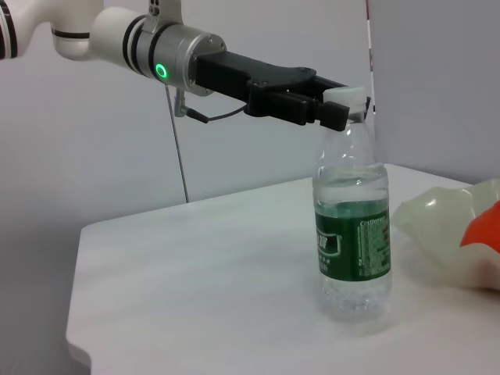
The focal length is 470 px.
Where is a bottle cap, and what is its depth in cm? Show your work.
Location: (349, 97)
Edge pixels: (323, 100), (366, 100)
Size in the image = 366 - 323 = 43 px
True size ≈ 3.1 cm
Depth = focal length * true size / size in the image = 470 * 3.1 / 43 = 33.9 cm
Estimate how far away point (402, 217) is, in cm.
50.3
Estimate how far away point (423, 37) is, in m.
0.793
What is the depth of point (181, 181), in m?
0.864
